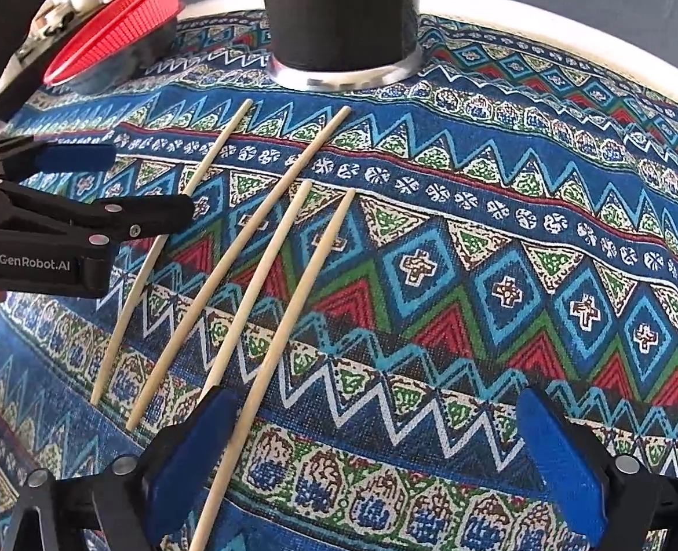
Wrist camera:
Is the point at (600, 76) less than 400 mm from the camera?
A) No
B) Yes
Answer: B)
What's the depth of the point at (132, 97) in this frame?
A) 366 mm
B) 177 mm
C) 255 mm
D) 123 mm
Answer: C)
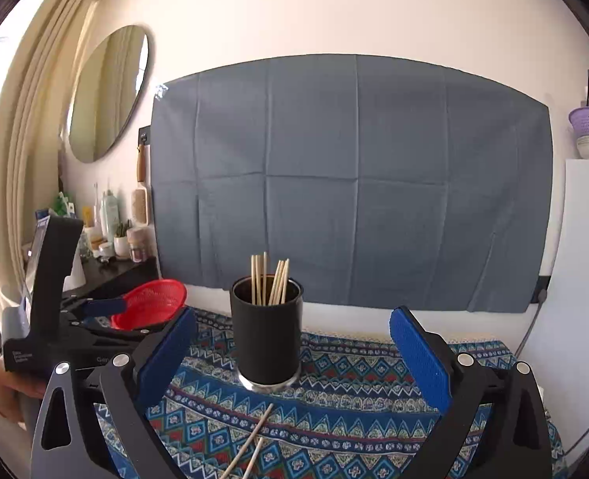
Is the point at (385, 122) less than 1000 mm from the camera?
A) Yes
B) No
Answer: A)
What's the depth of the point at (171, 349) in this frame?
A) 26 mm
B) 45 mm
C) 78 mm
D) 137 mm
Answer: C)
